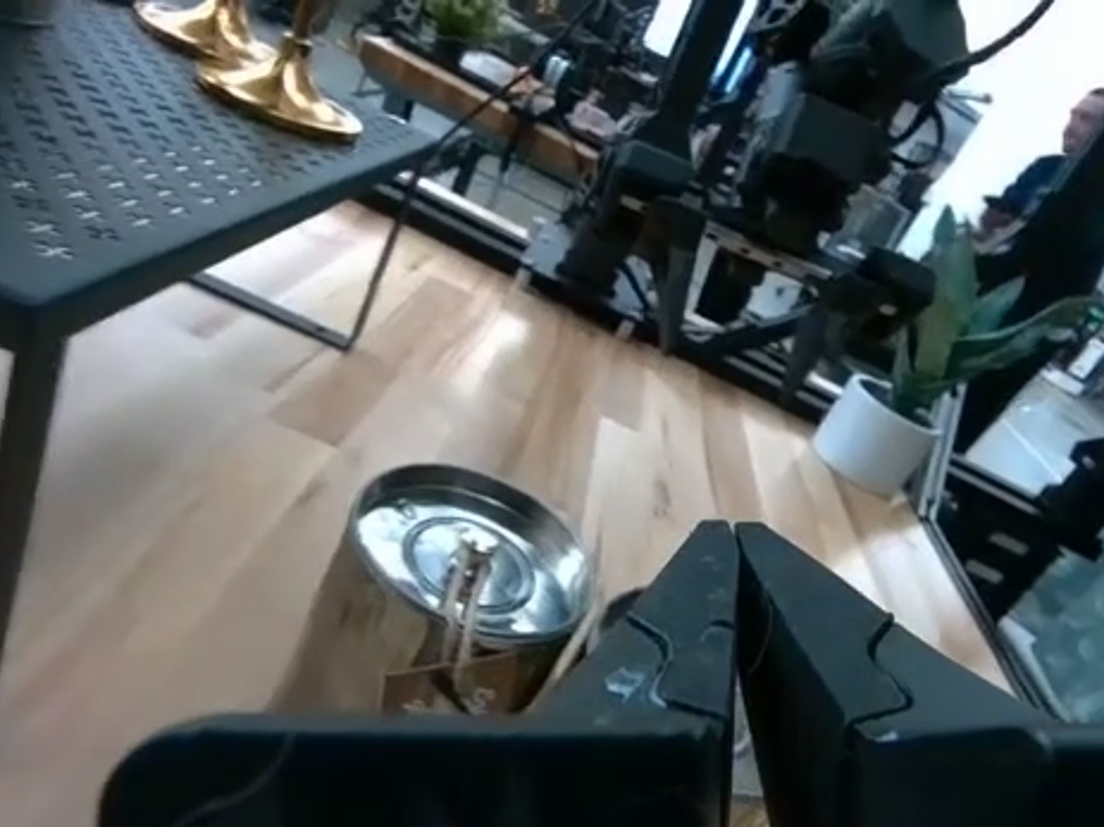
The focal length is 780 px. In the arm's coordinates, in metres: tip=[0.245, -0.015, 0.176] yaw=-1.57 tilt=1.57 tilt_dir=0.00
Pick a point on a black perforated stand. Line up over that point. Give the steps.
Black perforated stand: at (84, 182)
Going straight down, the gripper lands: below the image
Gap right in the image: about -0.164 m
Gap up in the image: about 0.112 m
Image right, in the arm's axes = (cos(yaw), sin(yaw)) = (cos(-1.57), sin(-1.57)) = (0.001, -1.000)
Image up, in the arm's axes = (-sin(yaw), cos(yaw)) = (1.000, 0.001)
Move = gap right * image right + gap up * image up = -0.164 * (0.001, -1.000) + 0.112 * (1.000, 0.001) = (0.112, 0.164) m
Goal = tip + move = (0.245, -0.015) + (0.112, 0.164) = (0.357, 0.149) m
Length of the move = sqrt(0.112^2 + 0.164^2) = 0.199 m
Lined up already (within 0.02 m)? 0.199 >= 0.02, so no
